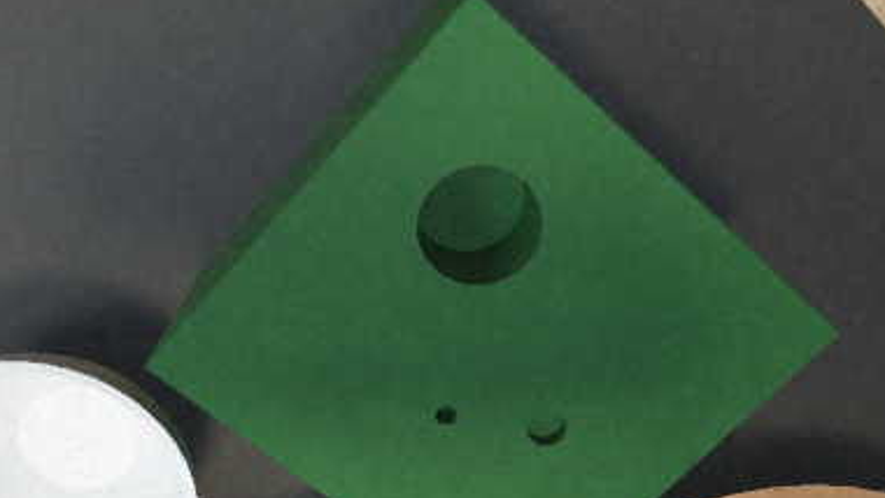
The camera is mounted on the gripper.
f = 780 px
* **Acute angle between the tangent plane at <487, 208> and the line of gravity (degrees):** 90°
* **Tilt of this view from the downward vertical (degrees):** 20°
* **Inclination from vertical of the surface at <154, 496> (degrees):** 43°
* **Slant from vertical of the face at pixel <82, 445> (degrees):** 90°
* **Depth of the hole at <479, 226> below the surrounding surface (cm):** 2 cm
